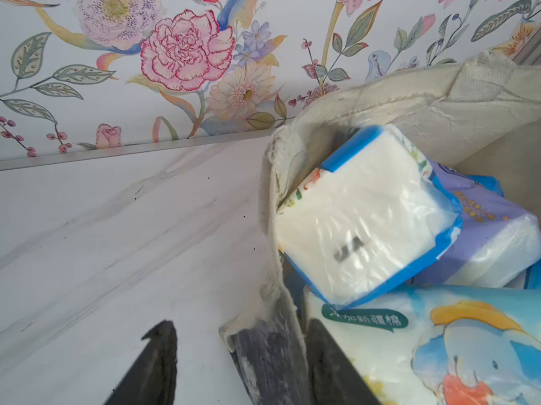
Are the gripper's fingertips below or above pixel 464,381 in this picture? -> Above.
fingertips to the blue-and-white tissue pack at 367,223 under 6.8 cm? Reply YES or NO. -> NO.
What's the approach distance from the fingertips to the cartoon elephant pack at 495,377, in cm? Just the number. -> 1.6
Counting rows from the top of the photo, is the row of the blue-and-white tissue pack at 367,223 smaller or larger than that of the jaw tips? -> Smaller.
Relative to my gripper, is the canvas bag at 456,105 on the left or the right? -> right
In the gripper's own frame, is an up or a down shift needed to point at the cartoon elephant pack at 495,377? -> down
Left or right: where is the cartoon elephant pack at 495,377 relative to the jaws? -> right
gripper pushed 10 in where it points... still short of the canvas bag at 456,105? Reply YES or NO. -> NO.
